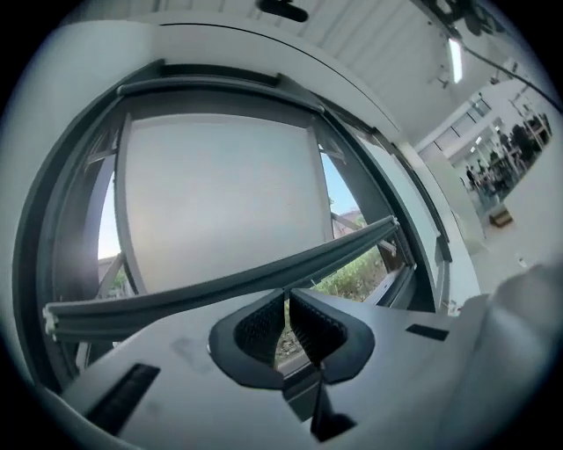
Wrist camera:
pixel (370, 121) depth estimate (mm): 1336
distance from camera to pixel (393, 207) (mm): 382
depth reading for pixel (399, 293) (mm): 236
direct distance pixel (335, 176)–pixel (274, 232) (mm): 378
